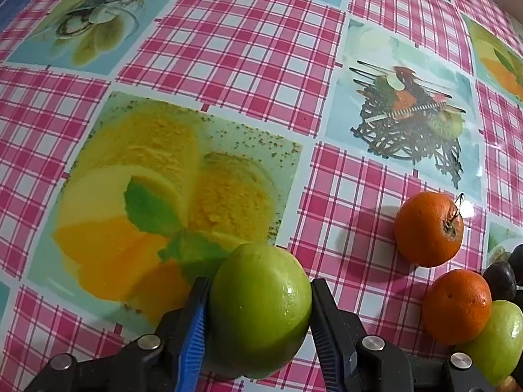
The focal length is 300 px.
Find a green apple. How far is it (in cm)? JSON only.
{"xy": [262, 310], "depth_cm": 8.9}
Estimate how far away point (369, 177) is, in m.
0.149
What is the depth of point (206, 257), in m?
0.129
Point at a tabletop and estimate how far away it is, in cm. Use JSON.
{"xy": [231, 23], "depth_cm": 17.2}
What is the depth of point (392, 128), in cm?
16.0
